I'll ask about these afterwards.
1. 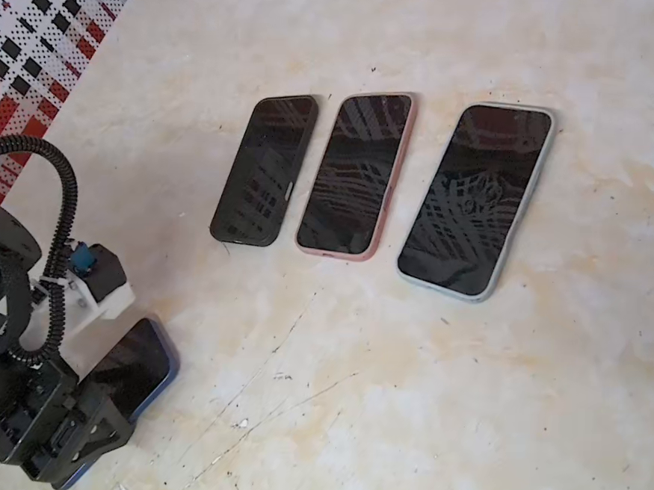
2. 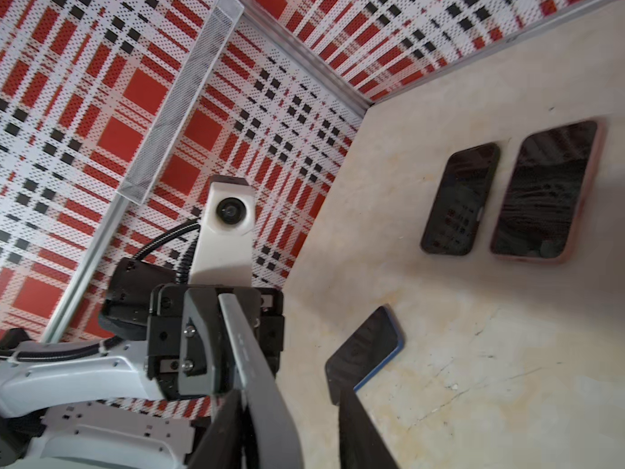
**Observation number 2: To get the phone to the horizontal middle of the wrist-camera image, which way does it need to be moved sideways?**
left

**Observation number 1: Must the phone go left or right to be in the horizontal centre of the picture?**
left

